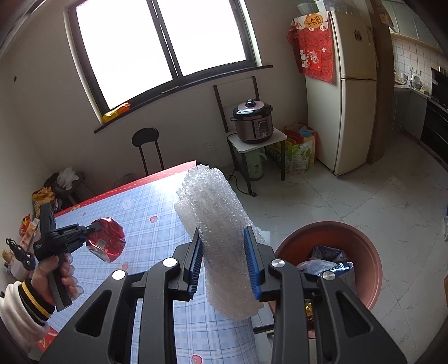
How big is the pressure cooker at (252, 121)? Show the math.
True span ≈ 27.0 cm
Edge pixels: (232, 121), (272, 121)
Span in the image = 272 - 232 = 40 px
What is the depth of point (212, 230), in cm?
11.8
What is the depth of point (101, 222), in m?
0.29
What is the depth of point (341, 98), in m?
0.88
